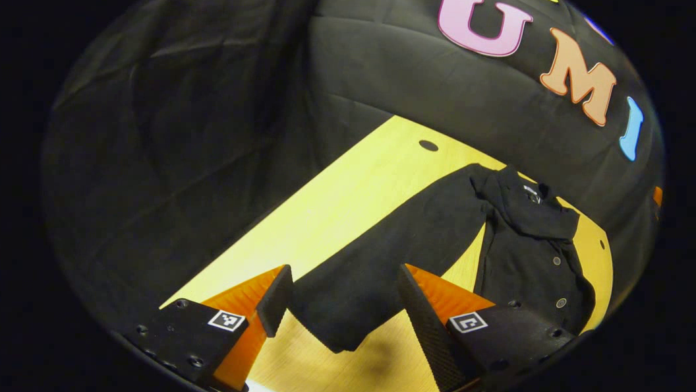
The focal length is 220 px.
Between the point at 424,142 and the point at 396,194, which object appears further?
the point at 424,142

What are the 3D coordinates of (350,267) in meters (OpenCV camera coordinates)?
(0.002, 0.089, 0.217)

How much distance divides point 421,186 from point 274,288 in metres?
0.306

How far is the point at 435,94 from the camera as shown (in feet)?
1.878

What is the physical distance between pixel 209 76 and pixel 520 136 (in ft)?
3.085

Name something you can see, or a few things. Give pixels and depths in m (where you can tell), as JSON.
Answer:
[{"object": "yellow wooden table", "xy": [349, 200], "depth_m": 0.294}, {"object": "black buttoned shirt", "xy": [537, 253]}]

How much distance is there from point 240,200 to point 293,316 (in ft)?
2.003

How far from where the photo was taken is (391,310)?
185 mm

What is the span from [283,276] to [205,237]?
1.959 ft

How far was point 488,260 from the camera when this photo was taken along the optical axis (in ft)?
0.771

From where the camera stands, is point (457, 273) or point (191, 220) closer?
point (457, 273)

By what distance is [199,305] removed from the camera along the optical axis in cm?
6.7

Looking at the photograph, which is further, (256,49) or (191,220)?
(191,220)

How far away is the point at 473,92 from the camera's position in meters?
0.505

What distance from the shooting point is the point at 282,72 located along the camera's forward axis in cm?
57.8

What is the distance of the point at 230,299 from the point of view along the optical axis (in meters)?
0.087

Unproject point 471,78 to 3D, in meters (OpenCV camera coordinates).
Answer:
(0.397, -0.419, 0.479)

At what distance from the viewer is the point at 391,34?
0.496 metres
